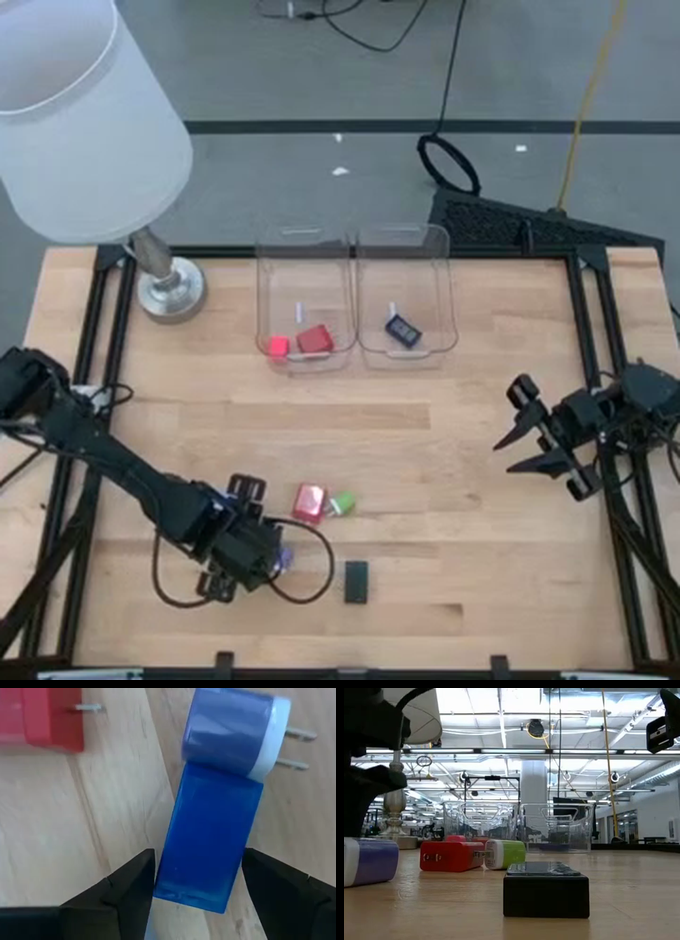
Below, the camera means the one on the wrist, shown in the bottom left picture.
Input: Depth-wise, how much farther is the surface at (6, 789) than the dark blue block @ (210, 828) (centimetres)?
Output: 2.9 centimeters
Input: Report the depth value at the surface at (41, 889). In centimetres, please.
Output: 12.9 centimeters
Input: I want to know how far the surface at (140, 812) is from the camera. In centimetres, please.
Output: 11.9 centimeters
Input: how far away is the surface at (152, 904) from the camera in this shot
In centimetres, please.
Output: 12.4 centimeters
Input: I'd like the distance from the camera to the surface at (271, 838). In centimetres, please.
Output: 11.5 centimeters
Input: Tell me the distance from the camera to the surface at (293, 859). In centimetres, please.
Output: 11.5 centimeters
